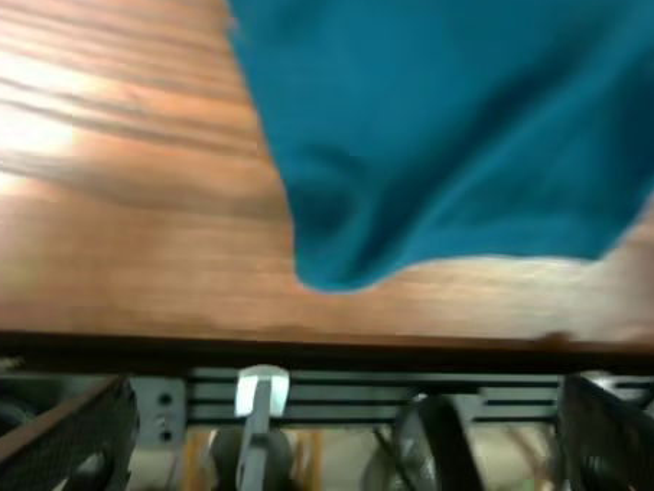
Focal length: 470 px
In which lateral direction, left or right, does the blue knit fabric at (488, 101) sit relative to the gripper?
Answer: right
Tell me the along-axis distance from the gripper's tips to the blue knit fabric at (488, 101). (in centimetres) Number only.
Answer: 11.6
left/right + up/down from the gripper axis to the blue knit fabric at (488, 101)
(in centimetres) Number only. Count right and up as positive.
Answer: [5.5, 3.7]
